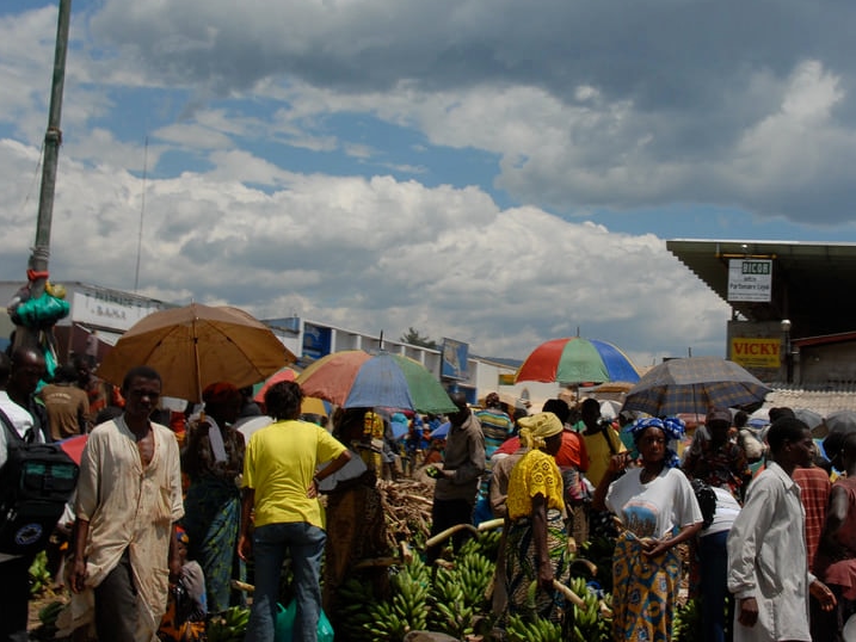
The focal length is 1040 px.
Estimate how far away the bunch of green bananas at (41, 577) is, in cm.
838.3
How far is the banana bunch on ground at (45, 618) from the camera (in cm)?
717.2
